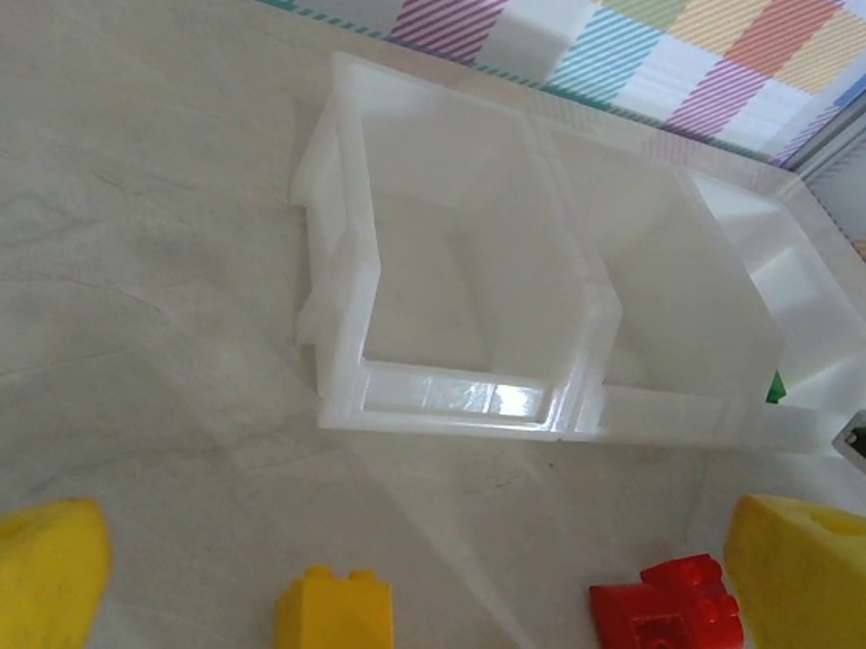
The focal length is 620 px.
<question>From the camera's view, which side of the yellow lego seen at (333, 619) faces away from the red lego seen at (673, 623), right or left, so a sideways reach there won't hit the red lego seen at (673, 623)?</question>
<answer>left</answer>
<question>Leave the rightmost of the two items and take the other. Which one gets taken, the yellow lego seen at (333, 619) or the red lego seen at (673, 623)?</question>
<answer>the yellow lego</answer>
